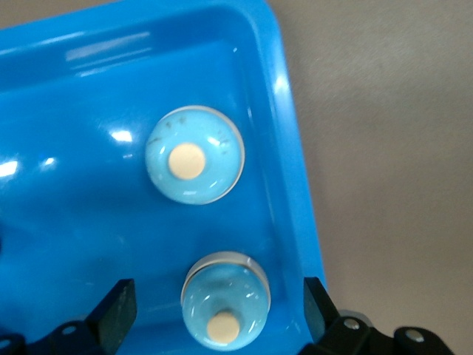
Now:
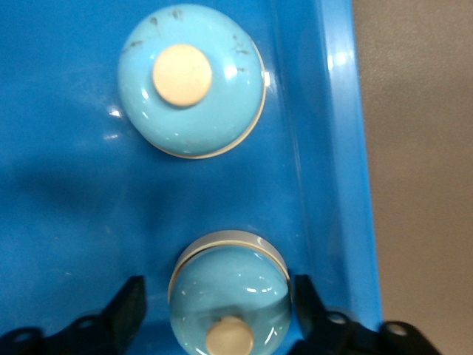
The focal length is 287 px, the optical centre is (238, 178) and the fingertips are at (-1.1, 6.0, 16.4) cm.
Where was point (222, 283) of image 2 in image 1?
[218, 289]
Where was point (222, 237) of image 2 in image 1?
[220, 257]
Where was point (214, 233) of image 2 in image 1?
[214, 253]
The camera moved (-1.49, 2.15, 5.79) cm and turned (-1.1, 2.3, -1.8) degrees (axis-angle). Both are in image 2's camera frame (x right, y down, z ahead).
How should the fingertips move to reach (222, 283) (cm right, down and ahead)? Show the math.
Match in image 1: (218, 289)
Lens distortion: small
With the camera's turn undone = (218, 289) rotated by (1.1, -2.3, 1.8) degrees = (203, 282)
Disparity in x = 203 - 222 = -19 px
Pixels from centre = 203 - 238 = -35 px
Depth = (focal length * move right - pixels from centre * move ahead) / disparity = (287 * (-1.49) - (-35) * 5.79) / (-19) = (-427.63 - (-202.65)) / (-19) = -224.98 / (-19) = 11.8 cm
Right of the camera = (x - centre x) * depth / focal length = (222 - 238) * 11.8 / 287 = -0.7 cm
Down from the camera = (y - centre y) * depth / focal length = (283 - 178) * 11.8 / 287 = 4.3 cm
From the fingertips = (right, down, depth) - fingertips = (-0.7, 4.3, 11.8) - (-1.1, 6.0, 16.4) = (0.4, -1.7, -4.6) cm
Between the fingers? no
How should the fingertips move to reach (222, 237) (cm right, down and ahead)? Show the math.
Match in image 1: (220, 257)
Lens distortion: small
With the camera's turn undone = (220, 257) rotated by (1.1, -2.3, 1.8) degrees = (206, 251)
Disparity in x = 206 - 222 = -16 px
Pixels from centre = 206 - 238 = -32 px
Depth = (focal length * move right - pixels from centre * move ahead) / disparity = (287 * (-1.49) - (-32) * 5.79) / (-16) = (-427.63 - (-185.28)) / (-16) = -242.35 / (-16) = 15.1 cm
Right of the camera = (x - centre x) * depth / focal length = (222 - 238) * 15.1 / 287 = -0.8 cm
Down from the camera = (y - centre y) * depth / focal length = (237 - 178) * 15.1 / 287 = 3.1 cm
From the fingertips = (right, down, depth) - fingertips = (-0.8, 3.1, 15.1) - (-1.1, 6.0, 16.4) = (0.3, -2.9, -1.3) cm
Between the fingers? no
